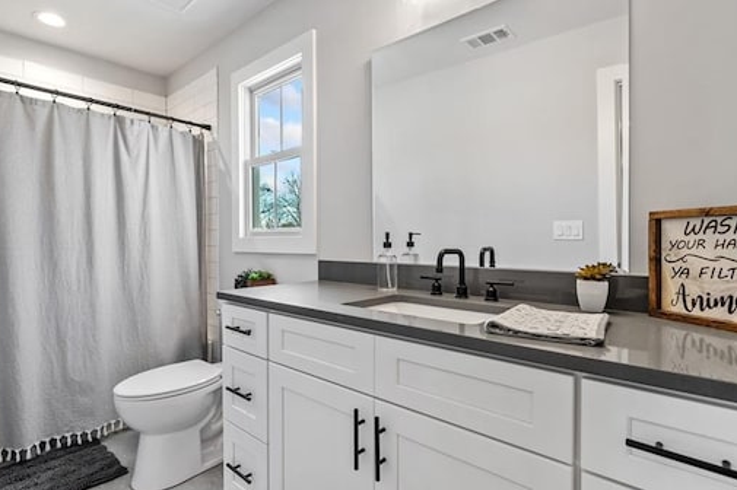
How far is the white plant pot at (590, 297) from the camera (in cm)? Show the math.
Edge pixels: (592, 279), (592, 312)
Physical span ≈ 9.3 cm
Span in pixels = 312 - 279 = 33 px
Focal length ≈ 410 px
Depth = focal length · physical span / span in pixels = 410 · 9.3 / 33 = 115.5 cm
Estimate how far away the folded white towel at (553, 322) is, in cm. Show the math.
Edge pixels: (485, 321), (605, 335)
Physical span ≈ 27.0 cm
Span in pixels = √((605 - 485)² + (335 - 321)²) = 121 px
Depth = focal length · physical span / span in pixels = 410 · 27.0 / 121 = 91.5 cm
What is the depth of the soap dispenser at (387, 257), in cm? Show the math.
Edge pixels: (387, 231), (387, 291)
Physical span ≈ 25.1 cm
Span in pixels = 291 - 231 = 60 px
Depth = focal length · physical span / span in pixels = 410 · 25.1 / 60 = 171.5 cm
